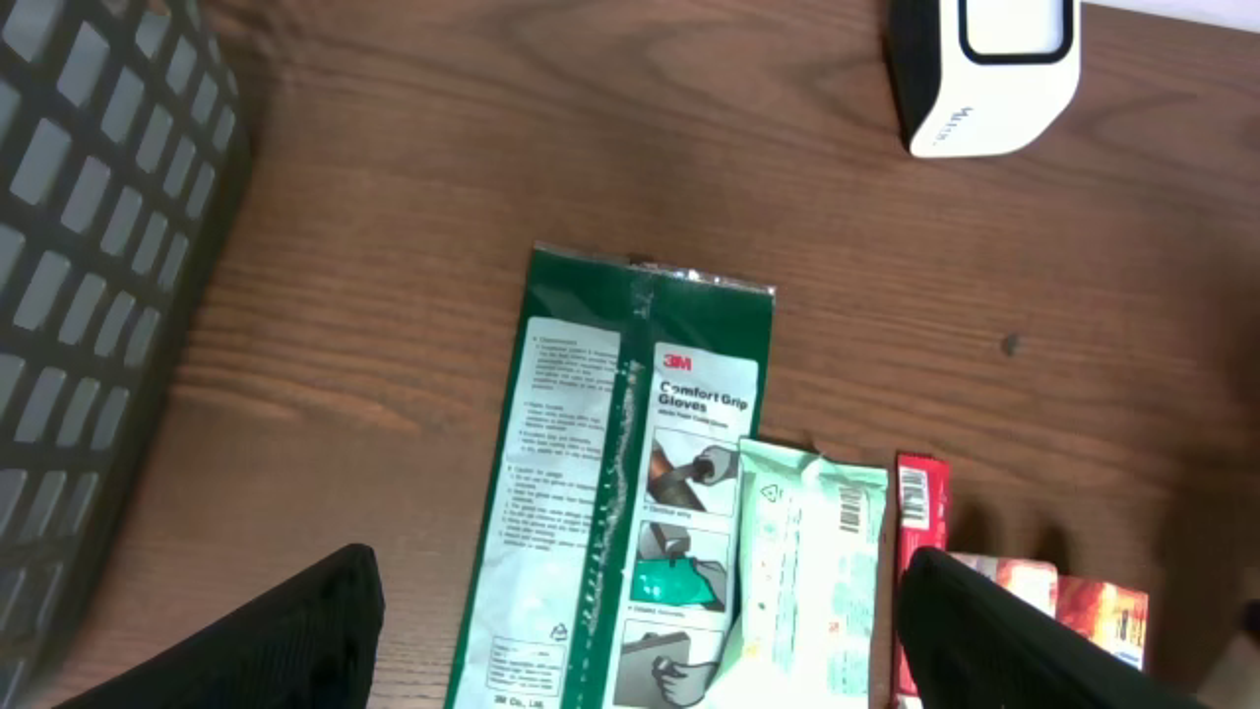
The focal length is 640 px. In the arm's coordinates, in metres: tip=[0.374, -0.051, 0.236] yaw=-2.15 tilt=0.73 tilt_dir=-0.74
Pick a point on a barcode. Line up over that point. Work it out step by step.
Barcode: at (916, 503)
Going straight down, the gripper lands at: (563, 542)
Error right in the image ≈ 0.192 m
Error up in the image ≈ 0.021 m
Image right, in the arm's axes = (cos(yaw), sin(yaw)) = (cos(-2.15), sin(-2.15)) = (-0.547, -0.837)
Image up, in the arm's axes = (-sin(yaw), cos(yaw)) = (0.837, -0.547)
Move = error right × image right + error up × image up = 0.192 × (-0.547, -0.837) + 0.021 × (0.837, -0.547) = (-0.087, -0.172) m
New position = tip + move = (0.374, -0.051) + (-0.087, -0.172) = (0.287, -0.223) m
Length of the move = √((-0.087)² + (-0.172)²) = 0.193 m
Lined up before the move (within 0.02 m)? 0.193 ≥ 0.02, so no
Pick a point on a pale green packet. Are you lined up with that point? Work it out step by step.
Pale green packet: at (812, 505)
Going straight down, the gripper lands at: (563, 542)
Error right in the image ≈ 0.126 m
Error up in the image ≈ 0.019 m
Image right, in the arm's axes = (cos(yaw), sin(yaw)) = (cos(-2.15), sin(-2.15)) = (-0.547, -0.837)
Image up, in the arm's axes = (-sin(yaw), cos(yaw)) = (0.837, -0.547)
Move = error right × image right + error up × image up = 0.126 × (-0.547, -0.837) + 0.019 × (0.837, -0.547) = (-0.053, -0.116) m
New position = tip + move = (0.374, -0.051) + (-0.053, -0.116) = (0.321, -0.167) m
Length of the move = √((-0.053)² + (-0.116)²) = 0.128 m
Lined up (within 0.02 m)? 0.128 ≥ 0.02, so no
